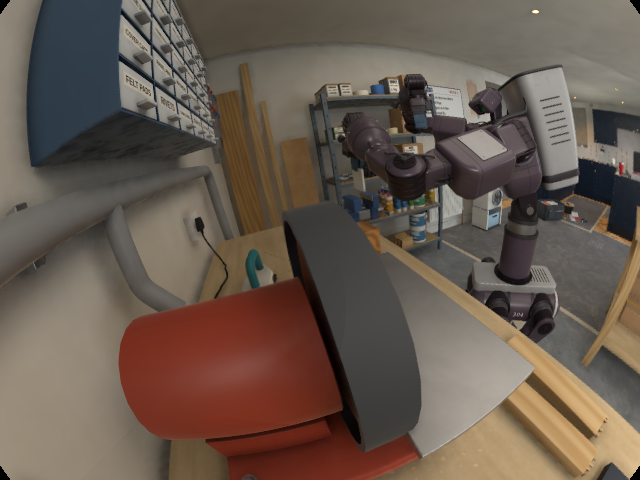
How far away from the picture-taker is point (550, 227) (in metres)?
2.146

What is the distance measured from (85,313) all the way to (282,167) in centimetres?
196.8

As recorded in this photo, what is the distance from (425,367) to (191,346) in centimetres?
20.3

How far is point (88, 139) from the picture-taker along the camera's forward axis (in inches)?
6.44

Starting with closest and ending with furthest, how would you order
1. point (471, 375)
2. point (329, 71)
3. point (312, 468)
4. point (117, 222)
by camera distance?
point (471, 375), point (312, 468), point (117, 222), point (329, 71)

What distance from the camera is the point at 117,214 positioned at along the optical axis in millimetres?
249

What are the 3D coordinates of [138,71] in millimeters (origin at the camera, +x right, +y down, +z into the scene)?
(-226, -210, 177)

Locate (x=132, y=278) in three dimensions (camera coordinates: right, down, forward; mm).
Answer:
(-282, 58, 274)

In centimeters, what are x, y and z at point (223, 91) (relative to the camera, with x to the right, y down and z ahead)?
(-83.1, -127.8, 163.5)

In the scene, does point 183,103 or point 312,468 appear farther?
point 183,103

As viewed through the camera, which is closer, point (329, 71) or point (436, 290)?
point (436, 290)

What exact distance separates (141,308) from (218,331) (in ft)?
1.028

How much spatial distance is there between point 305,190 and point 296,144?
0.422m

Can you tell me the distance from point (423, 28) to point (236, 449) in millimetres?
2619

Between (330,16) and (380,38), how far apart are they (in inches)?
28.29

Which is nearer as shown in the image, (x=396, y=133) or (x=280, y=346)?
(x=280, y=346)

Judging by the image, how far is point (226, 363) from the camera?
151 millimetres

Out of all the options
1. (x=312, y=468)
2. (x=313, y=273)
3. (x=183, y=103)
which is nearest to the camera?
(x=313, y=273)

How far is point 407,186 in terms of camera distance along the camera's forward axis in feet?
1.632

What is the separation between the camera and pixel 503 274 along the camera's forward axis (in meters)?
0.794

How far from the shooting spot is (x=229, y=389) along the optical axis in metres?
0.144

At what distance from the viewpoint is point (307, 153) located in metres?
1.997

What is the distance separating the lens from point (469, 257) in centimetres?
204.4
